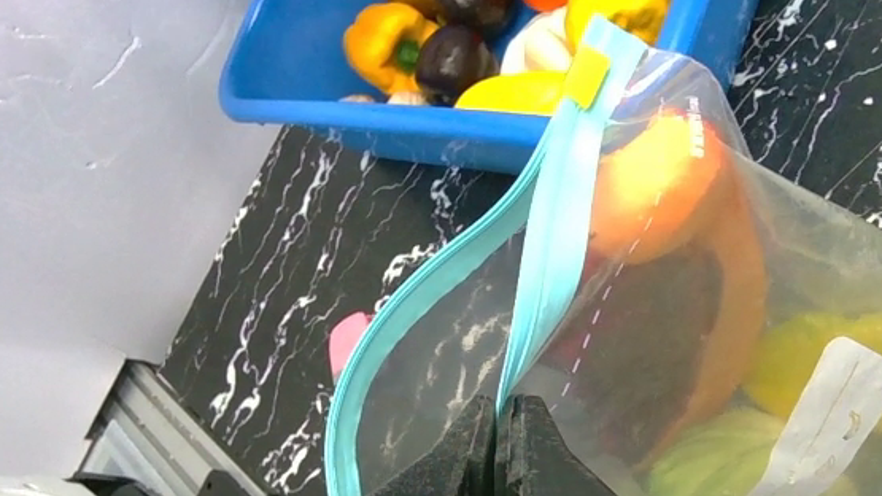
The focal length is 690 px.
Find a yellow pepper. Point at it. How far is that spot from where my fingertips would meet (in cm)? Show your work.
Where the fingertips would meet: pixel (499, 407), depth ≈ 14.9 cm
Yellow pepper: pixel (390, 31), depth ≈ 53.8 cm
Ahead = object depth - fingertip depth = 53.8 - 14.9 = 38.9 cm
Right of the fingertips ≈ -10.8 cm
Down from the fingertips ≈ -25.0 cm
Distance = √(ahead² + right² + down²) = √(38.9² + (-10.8)² + (-25.0)²) = 47.5 cm
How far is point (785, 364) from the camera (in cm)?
22.1
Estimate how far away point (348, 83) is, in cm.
59.6
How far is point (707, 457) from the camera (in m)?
0.205
